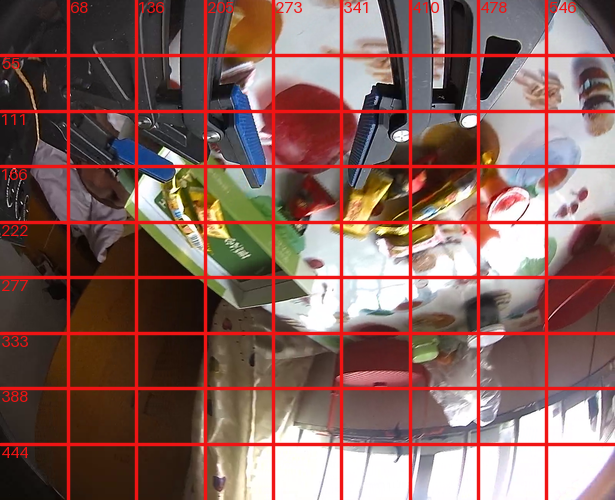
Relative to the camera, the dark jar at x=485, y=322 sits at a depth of 292 millimeters.
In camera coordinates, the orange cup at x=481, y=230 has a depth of 191 millimeters.
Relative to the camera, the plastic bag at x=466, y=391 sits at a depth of 310 millimeters.
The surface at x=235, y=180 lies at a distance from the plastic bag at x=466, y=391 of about 524 millimeters.
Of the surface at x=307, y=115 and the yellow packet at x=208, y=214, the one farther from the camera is the yellow packet at x=208, y=214.
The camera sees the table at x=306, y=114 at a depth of 178 millimeters.
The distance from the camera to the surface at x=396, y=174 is 187 millimeters.
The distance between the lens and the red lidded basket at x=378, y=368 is 414 millimeters.
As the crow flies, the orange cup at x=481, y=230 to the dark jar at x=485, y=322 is 212 millimeters.
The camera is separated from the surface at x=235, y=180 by 239 millimeters.
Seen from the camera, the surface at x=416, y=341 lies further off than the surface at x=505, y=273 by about 114 millimeters.
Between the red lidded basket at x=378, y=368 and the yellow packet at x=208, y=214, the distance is 415 millimeters.
